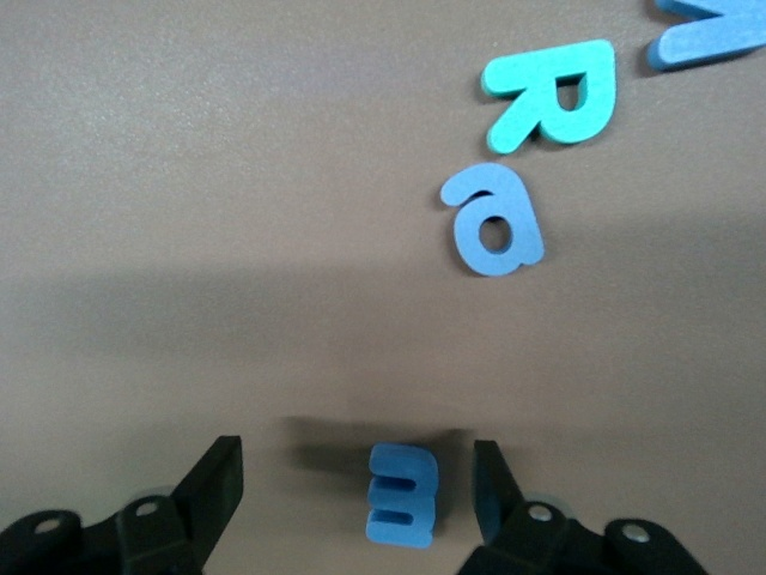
How should the TCP move, along its own three axes, to reach the small blue letter at 730,30? Tell me briefly.
Answer: You'd move 9.8 cm to the right, 13.3 cm up and 3.5 cm back.
